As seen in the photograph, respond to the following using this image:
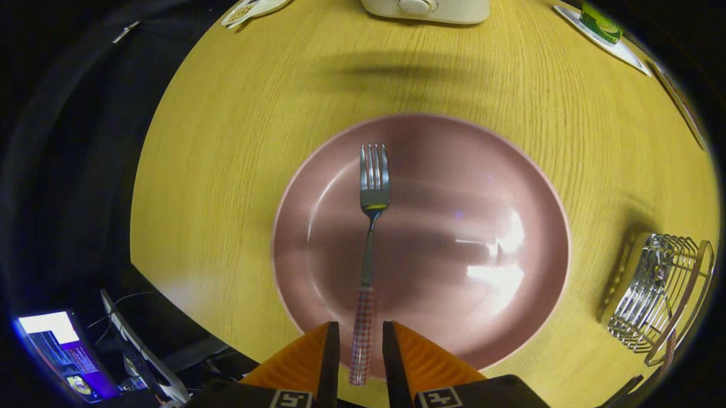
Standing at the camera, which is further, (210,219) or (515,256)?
(210,219)

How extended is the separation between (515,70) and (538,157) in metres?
0.097

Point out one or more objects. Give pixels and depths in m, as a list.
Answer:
- wooden bench (226, 145): 0.245 m
- pink plate (523, 191): 0.147 m

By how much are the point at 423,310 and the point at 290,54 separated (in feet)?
1.063

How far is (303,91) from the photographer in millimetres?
219

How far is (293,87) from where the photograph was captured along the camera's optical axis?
22.3 cm

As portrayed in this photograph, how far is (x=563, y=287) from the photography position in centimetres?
11.6

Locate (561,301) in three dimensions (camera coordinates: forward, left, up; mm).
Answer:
(137, -161, -83)

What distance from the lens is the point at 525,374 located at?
0.134 m

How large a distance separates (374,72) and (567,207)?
20.6cm

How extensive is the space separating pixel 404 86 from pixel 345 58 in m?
0.076

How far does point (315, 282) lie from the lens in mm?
191

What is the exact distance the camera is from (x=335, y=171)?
0.187 meters

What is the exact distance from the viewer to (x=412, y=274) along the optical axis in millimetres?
174

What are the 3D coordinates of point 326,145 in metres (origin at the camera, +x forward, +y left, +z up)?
(0.172, 0.026, 0.048)

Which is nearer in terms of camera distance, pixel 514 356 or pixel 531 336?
pixel 531 336

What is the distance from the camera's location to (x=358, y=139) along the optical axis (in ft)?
0.575
